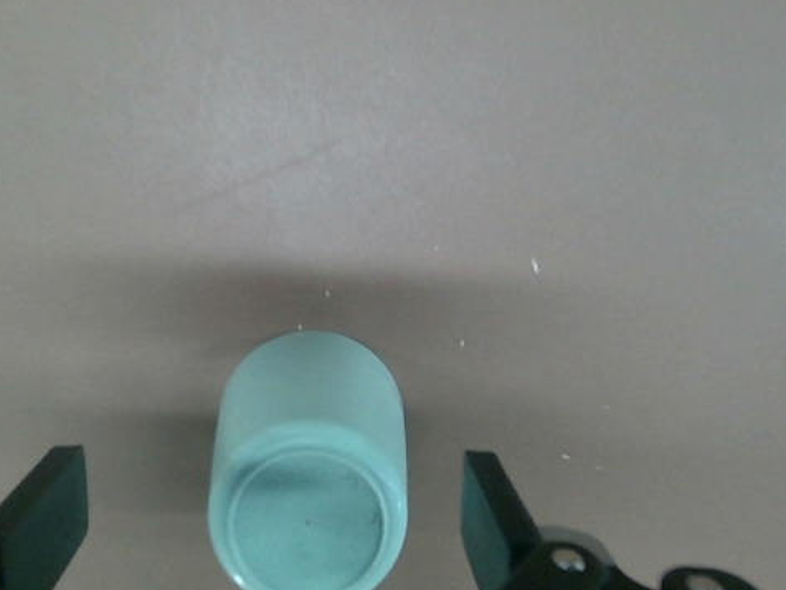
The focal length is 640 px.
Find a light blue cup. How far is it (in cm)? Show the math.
Position in the image: (309, 461)
Endpoints: (213, 472), (405, 472)
Apparent span = 405 - 213 = 192 px
Real span ≈ 5.5 cm
Depth = focal length × real span / apparent span = 640 × 5.5 / 192 = 18.3 cm
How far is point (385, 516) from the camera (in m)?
0.18
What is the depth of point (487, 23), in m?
0.25
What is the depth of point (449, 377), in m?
0.26
